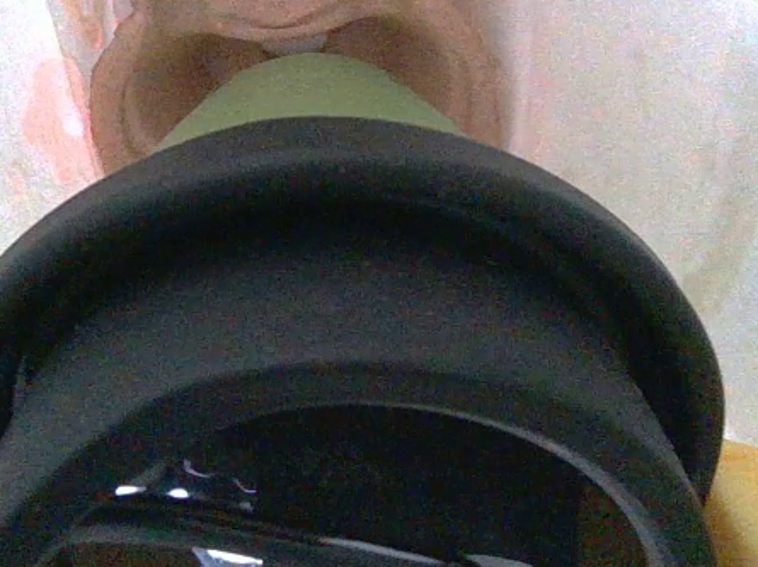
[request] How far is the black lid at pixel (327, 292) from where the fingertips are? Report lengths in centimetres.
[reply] Roughly 4.9 centimetres
